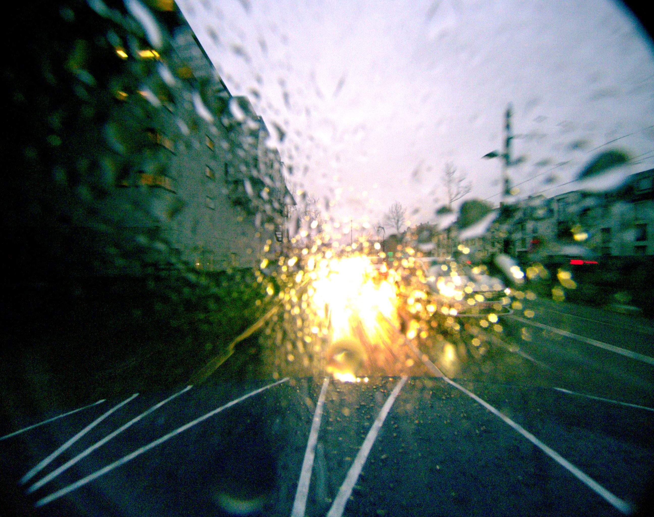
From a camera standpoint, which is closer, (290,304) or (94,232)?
(290,304)

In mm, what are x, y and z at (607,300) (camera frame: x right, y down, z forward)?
(8579, 1217, 7043)

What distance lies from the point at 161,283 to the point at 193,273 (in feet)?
18.4

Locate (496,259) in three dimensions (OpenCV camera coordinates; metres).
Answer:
(41.92, -0.32, 57.30)

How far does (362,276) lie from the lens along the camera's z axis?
19880 millimetres

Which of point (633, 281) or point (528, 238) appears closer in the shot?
point (633, 281)

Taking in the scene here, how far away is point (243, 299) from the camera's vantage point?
25.5ft

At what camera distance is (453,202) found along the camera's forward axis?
54.5ft

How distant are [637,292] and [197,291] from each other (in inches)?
724

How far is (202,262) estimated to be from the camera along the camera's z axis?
20840 millimetres

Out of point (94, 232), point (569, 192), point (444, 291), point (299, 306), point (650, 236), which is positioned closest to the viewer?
point (444, 291)

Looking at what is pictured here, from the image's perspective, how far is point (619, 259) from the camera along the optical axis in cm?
3242

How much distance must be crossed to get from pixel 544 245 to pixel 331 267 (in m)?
46.6

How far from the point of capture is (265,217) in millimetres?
38943

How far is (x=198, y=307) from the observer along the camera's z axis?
6418mm

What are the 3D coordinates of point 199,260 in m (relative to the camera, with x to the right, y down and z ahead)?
(-11.41, -0.02, 20.40)

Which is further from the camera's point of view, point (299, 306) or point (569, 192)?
point (569, 192)

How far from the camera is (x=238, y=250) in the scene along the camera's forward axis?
28.8 metres

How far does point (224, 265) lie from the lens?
81.9 feet

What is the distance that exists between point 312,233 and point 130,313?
78.0 ft

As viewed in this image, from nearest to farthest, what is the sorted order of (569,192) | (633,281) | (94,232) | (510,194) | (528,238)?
(510,194), (633,281), (94,232), (569,192), (528,238)

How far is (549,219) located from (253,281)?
54.3 meters

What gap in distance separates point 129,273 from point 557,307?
2253 cm
